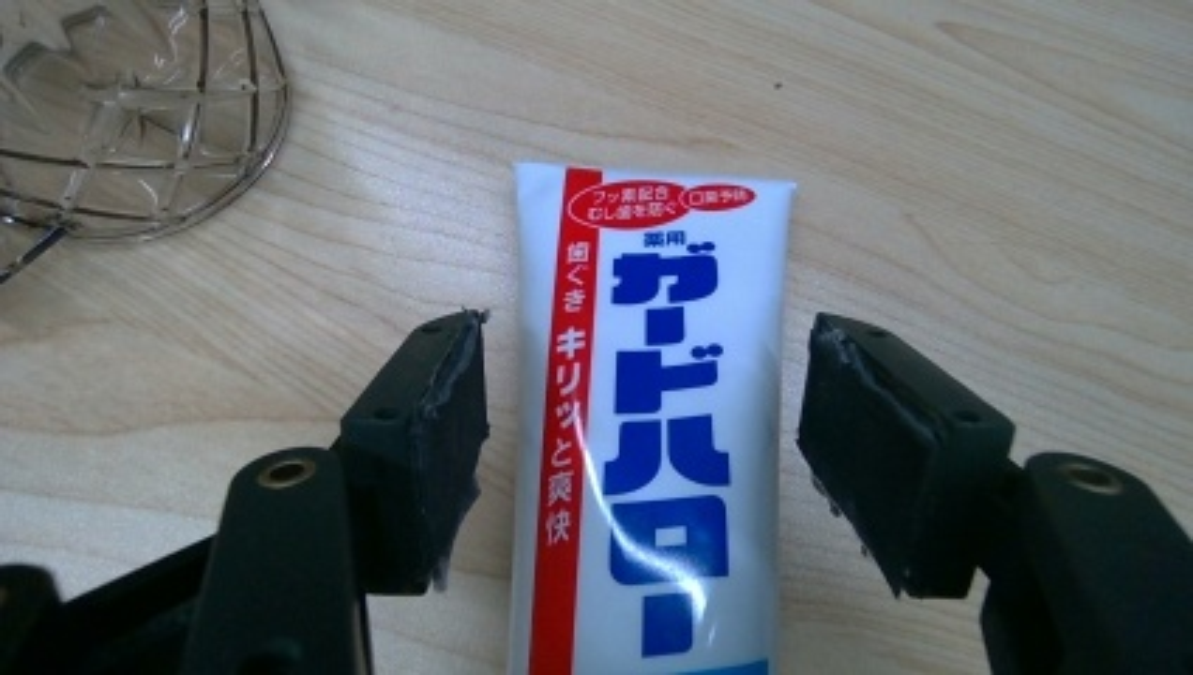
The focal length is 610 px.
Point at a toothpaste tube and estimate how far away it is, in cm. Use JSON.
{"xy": [651, 248], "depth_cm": 11.7}
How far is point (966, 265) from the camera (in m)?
0.143
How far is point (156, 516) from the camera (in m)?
0.116
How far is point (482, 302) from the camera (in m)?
0.133
